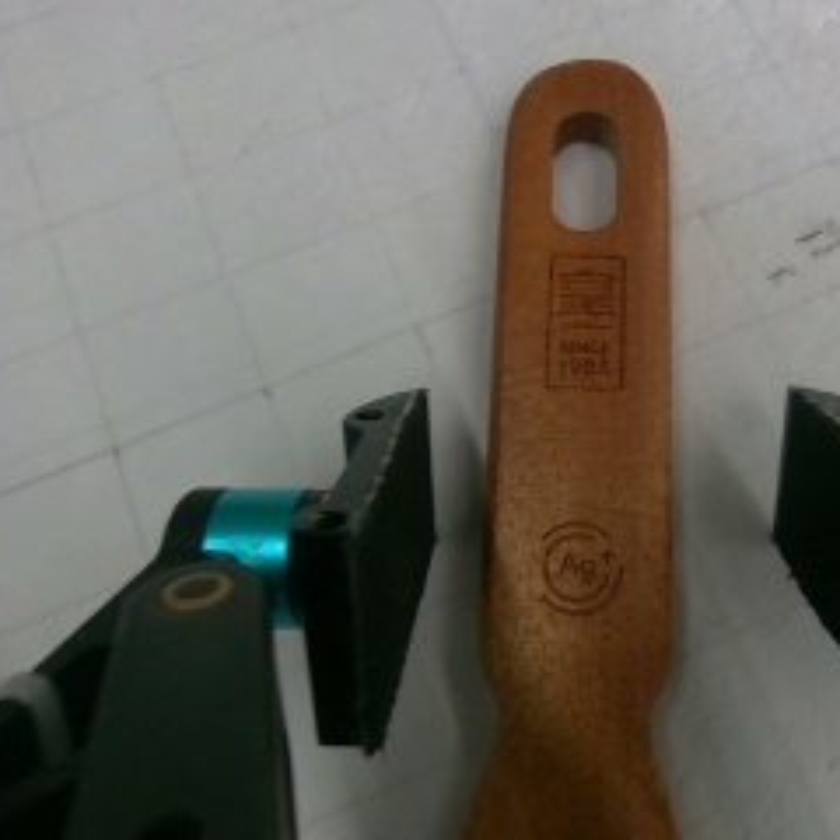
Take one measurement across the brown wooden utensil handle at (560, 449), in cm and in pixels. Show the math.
Physical span ≈ 2.3 cm
Opposite edges: (491, 449), (670, 449)
Span in pixels = 670 − 491 = 179 px
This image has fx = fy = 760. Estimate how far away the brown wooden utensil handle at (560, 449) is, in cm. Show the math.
Depth = focal length × physical span ÷ span in pixels = 760 × 2.3 ÷ 179 = 9.8 cm
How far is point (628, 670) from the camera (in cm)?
9.2
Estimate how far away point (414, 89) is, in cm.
12.4
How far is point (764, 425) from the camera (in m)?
0.108
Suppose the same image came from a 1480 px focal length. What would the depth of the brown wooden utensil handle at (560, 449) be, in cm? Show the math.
Depth = focal length × physical span ÷ span in pixels = 1480 × 2.3 ÷ 179 = 19.0 cm
